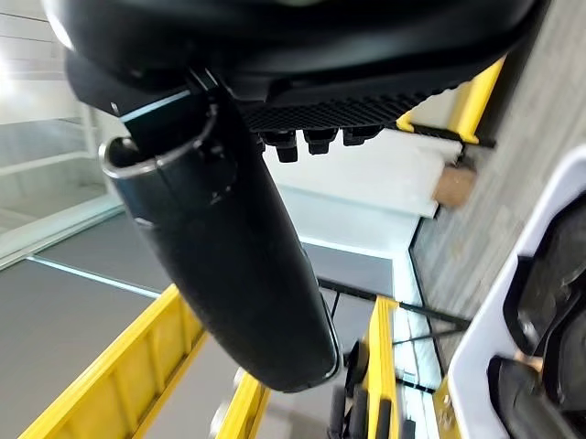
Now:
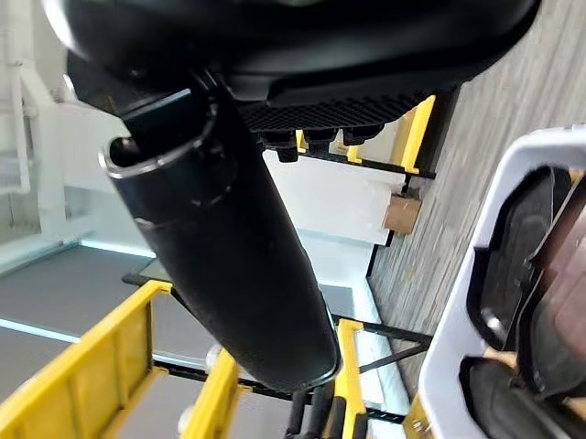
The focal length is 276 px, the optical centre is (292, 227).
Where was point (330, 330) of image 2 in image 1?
on the gripper
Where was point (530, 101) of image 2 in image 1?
out of view
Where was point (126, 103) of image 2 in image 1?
on the gripper
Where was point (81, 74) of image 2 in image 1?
on the gripper
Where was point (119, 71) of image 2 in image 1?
on the gripper
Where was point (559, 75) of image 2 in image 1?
out of view
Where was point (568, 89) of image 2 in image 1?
out of view
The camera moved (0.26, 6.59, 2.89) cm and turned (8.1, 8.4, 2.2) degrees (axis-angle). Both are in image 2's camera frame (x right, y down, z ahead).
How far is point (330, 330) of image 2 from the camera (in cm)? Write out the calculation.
In image 1: it moves with the camera, so can't triangulate
Estimated depth ≈ 8.1 cm
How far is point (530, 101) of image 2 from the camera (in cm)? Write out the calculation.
In image 1: out of view, so can't triangulate
Estimated depth ≈ 113.5 cm
